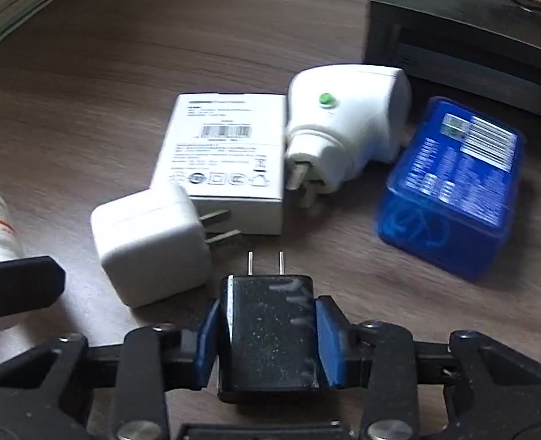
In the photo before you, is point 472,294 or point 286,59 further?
point 286,59

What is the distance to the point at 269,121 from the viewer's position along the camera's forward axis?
0.698 feet

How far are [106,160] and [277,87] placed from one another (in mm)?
122

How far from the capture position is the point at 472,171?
18.5 centimetres

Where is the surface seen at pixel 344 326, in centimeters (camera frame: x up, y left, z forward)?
(-2.7, -1.9, 10.4)

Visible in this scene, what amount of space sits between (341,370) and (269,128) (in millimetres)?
141

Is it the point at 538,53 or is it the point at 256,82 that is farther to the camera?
the point at 256,82

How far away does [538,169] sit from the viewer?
0.769ft

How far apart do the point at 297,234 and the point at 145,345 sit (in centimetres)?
12.7

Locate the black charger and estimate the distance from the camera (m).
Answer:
(269, 330), 0.124 m

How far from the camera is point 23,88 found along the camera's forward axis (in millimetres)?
283

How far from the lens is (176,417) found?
0.467ft

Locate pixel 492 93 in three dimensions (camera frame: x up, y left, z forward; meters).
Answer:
(0.090, -0.161, 0.270)

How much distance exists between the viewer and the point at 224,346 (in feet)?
0.397

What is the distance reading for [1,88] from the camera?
285 mm

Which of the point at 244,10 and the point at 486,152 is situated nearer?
the point at 486,152

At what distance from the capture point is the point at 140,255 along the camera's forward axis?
5.95 inches

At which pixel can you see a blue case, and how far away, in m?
(452,186), 0.179 m

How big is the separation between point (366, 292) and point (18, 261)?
140 mm
